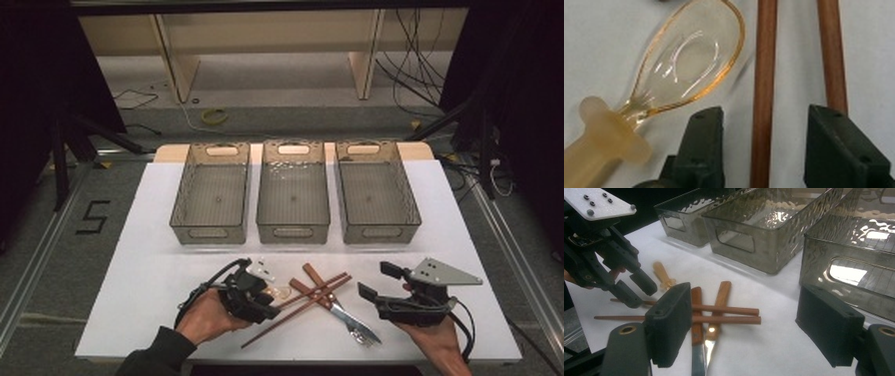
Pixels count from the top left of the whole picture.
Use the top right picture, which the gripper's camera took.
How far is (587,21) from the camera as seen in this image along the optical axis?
127 millimetres

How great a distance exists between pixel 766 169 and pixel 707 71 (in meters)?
0.041

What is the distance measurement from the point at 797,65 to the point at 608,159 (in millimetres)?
75

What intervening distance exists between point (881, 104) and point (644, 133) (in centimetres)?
9.0

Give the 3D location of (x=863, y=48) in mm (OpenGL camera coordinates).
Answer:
(54, 18, -140)

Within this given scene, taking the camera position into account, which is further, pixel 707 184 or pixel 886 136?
pixel 886 136

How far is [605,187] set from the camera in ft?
0.367

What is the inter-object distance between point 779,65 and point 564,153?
0.080m

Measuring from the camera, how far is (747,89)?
128 millimetres

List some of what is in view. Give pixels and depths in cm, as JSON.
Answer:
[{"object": "amber plastic spoon", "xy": [689, 62], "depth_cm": 12.8}]

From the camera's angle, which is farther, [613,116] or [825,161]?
[613,116]

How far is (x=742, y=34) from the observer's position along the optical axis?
0.131 m

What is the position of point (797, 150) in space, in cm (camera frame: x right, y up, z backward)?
(2.4, -2.0, -12.5)

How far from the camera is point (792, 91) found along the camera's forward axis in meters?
0.131

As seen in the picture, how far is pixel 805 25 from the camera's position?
13.9 centimetres

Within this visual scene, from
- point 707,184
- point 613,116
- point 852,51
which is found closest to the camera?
point 707,184

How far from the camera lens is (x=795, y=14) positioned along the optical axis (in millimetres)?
140

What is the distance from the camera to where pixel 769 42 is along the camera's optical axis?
125mm
